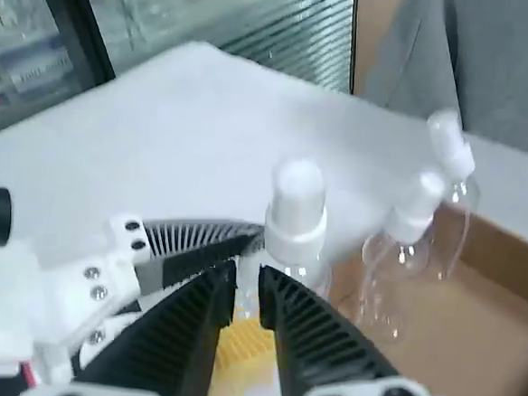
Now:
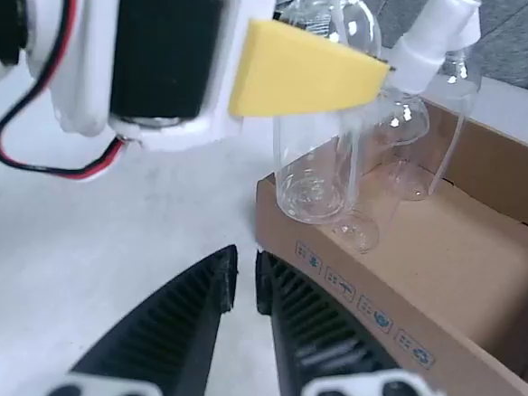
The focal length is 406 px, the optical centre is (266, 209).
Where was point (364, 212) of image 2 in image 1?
[391, 297]
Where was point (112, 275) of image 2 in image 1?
hidden
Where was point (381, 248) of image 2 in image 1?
[407, 332]
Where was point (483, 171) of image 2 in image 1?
[492, 258]
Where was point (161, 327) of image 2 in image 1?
on the gripper
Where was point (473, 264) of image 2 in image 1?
[486, 344]
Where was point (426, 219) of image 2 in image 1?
[445, 301]
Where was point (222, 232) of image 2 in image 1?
hidden
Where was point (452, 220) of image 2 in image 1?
[468, 301]
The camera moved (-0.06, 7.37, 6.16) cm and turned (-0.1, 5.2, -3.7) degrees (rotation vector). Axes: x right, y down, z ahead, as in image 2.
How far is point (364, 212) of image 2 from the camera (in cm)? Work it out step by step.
In image 1: (391, 297)
Lens distortion: small
Corrected for the turn = (391, 297) rotated by (0.1, -5.2, 3.7) degrees = (346, 301)
Disparity in y = 301 - 212 = 89 px
Pixels from centre = 301 - 209 = 92 px
Depth = (focal length × move down - pixels from centre × move ahead) / disparity = (406 × 7.37 - 92 × 6.16) / 89 = (2992.22 - 566.72) / 89 = 2425.5 / 89 = 27.3 cm
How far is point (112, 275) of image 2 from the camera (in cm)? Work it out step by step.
In image 1: hidden, so can't triangulate
Depth ≈ 23.4 cm
